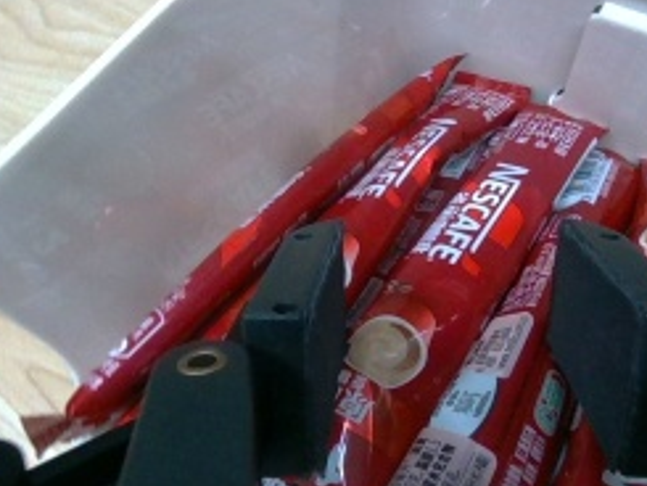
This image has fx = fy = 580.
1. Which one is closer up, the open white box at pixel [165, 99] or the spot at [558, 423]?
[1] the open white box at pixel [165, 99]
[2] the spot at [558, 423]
[2]
